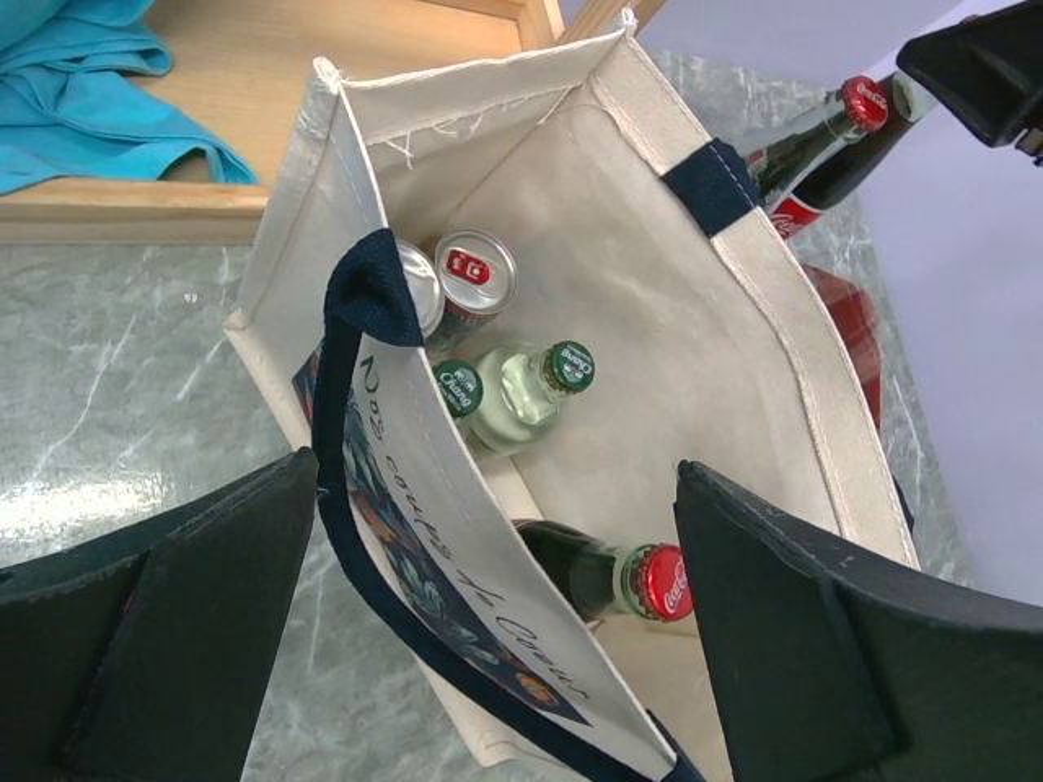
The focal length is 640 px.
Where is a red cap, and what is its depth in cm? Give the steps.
Location: (864, 98)
Edge pixels: (856, 76), (874, 130)
Apparent span = √((874 − 856)² + (130 − 76)²) = 57 px
Physical span ≈ 2.7 cm
Distance from the camera = focal length × physical span ÷ apparent span = 640 × 2.7 ÷ 57 = 30.3 cm
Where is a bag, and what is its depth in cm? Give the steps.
Location: (563, 150)
Edge pixels: (323, 519), (805, 278)
Apparent span = √((805 − 323)² + (519 − 278)²) = 539 px
Physical span ≈ 24.6 cm
Distance from the camera = focal length × physical span ÷ apparent span = 640 × 24.6 ÷ 539 = 29.2 cm
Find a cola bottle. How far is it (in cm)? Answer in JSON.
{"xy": [603, 579], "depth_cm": 25.5}
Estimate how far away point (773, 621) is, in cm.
9.1
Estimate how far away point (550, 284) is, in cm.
38.5
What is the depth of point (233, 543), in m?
0.11
